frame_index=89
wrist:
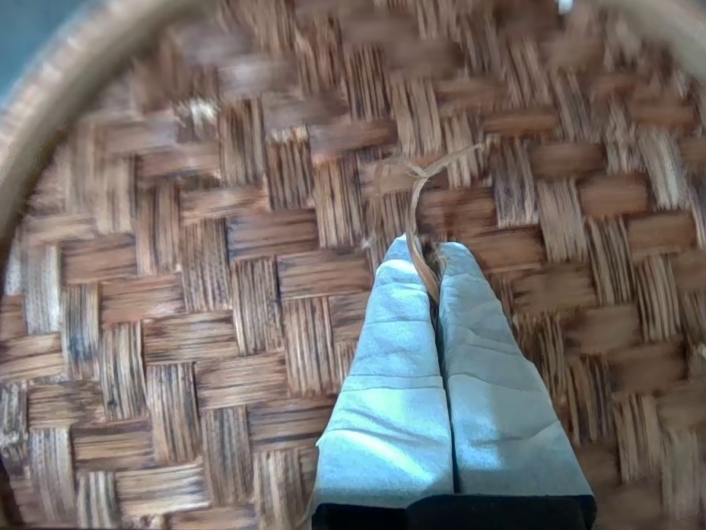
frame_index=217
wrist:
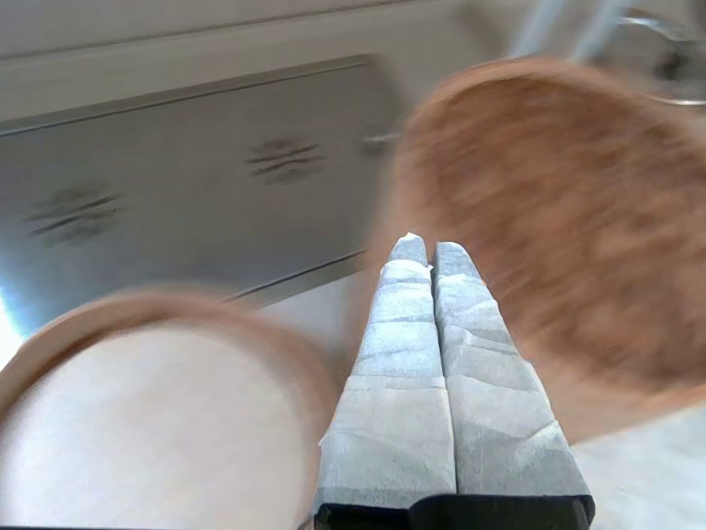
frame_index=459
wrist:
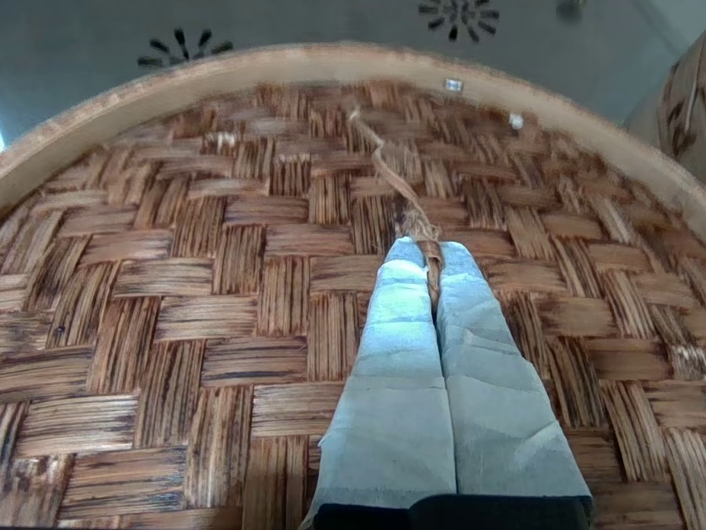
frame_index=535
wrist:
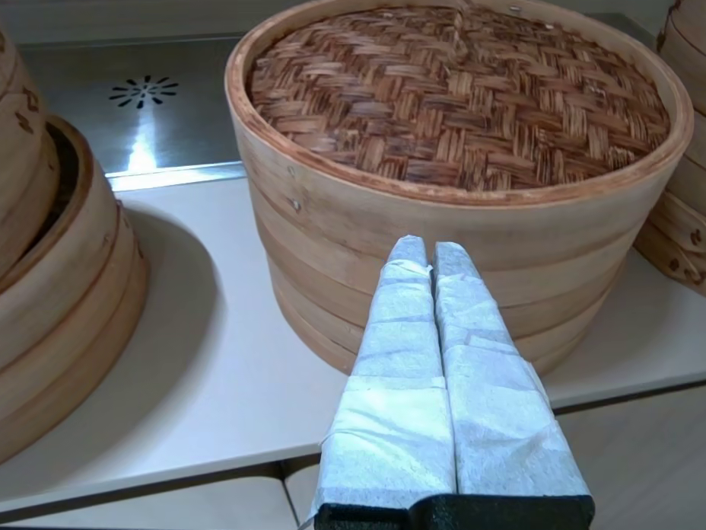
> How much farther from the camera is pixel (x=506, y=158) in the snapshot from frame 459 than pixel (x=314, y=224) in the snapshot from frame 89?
3.8 centimetres
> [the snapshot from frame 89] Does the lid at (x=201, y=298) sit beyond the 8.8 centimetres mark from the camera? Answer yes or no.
yes
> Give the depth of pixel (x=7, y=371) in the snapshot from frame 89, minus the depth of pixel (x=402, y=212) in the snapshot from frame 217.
-15.9 centimetres
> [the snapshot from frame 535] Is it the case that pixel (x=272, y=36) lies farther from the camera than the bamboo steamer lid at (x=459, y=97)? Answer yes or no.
yes
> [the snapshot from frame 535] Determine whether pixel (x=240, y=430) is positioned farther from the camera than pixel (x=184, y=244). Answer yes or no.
no
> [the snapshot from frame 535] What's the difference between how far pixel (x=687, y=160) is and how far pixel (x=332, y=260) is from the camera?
7.0 centimetres
